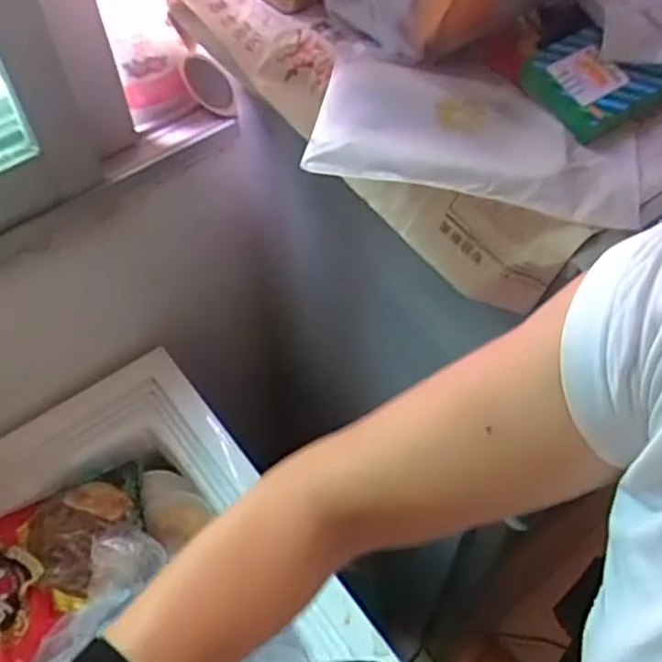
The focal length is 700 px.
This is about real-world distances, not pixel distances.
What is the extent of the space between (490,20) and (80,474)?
0.731 meters

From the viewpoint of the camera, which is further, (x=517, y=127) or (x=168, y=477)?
(x=168, y=477)

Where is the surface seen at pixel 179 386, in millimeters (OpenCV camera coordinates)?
(-203, 74, 933)

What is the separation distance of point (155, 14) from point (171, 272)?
1.015 ft

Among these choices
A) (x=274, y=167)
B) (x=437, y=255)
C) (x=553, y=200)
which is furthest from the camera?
(x=274, y=167)

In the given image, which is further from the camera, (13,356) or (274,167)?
(274,167)

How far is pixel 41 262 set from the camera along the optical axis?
76.8 centimetres

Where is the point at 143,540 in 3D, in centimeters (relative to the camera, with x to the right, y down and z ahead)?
(-21.6, 24.1, 80.3)

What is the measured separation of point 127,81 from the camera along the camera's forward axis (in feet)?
2.707

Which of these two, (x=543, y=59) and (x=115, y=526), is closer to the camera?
(x=543, y=59)

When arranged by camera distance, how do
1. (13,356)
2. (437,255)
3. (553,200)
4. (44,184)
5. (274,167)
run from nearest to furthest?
1. (553,200)
2. (437,255)
3. (44,184)
4. (13,356)
5. (274,167)

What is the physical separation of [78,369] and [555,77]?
69.1cm

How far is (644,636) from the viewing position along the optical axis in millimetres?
266

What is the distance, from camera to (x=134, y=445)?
94.5 centimetres

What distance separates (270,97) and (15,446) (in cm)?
57.3

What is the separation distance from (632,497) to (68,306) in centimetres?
71.0

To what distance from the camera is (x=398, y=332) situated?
973 millimetres

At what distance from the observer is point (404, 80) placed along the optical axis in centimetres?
48.3

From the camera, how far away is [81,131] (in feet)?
2.484

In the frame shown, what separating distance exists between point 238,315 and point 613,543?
772mm

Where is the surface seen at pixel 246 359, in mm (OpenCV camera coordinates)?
(-127, 43, 1044)

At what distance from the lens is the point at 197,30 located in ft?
1.948

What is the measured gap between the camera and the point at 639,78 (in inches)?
18.19
